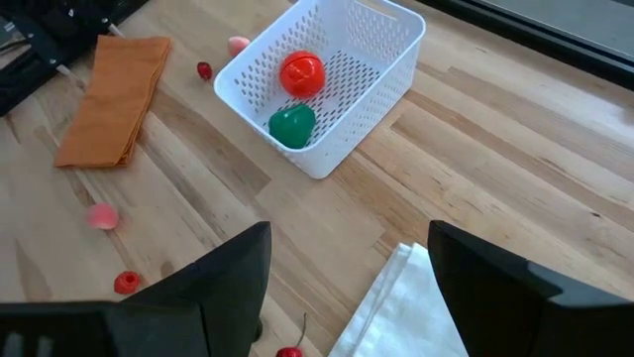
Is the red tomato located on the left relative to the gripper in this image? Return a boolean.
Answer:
true
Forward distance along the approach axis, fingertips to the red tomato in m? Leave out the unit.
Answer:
0.297
